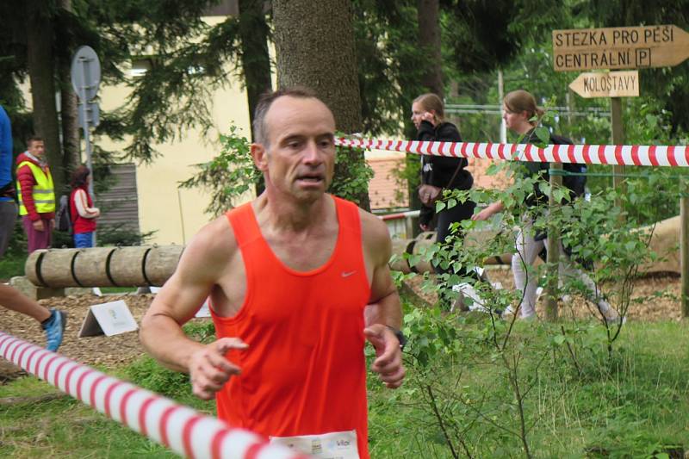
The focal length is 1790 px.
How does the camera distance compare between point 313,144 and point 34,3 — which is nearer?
point 313,144

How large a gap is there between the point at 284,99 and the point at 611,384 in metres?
4.90

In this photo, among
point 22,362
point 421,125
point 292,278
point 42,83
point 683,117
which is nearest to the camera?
point 292,278

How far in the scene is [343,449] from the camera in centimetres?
489

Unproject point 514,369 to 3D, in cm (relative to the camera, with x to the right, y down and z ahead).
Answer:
(71, 58, 746)

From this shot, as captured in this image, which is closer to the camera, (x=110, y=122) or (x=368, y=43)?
(x=368, y=43)

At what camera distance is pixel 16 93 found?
29.6 metres

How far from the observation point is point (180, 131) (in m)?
28.1

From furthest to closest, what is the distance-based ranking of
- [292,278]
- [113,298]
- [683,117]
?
[683,117], [113,298], [292,278]

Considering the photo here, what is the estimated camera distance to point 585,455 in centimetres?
766

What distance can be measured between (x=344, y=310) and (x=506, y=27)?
23.5m

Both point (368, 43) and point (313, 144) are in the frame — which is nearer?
point (313, 144)

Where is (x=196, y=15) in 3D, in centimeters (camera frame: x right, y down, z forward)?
(-211, -305, 2561)

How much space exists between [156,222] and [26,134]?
25.4 meters

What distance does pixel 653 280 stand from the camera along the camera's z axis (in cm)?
2005

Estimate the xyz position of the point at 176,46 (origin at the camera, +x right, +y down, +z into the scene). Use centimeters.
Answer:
(-251, -274, 2691)

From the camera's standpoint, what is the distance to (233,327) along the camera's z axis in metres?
4.82

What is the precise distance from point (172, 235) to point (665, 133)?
134 feet

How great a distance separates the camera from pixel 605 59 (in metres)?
14.2

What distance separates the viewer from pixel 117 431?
9322 mm

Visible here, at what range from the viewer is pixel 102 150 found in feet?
105

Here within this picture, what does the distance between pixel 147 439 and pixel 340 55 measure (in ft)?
18.6

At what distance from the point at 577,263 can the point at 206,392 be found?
226 inches
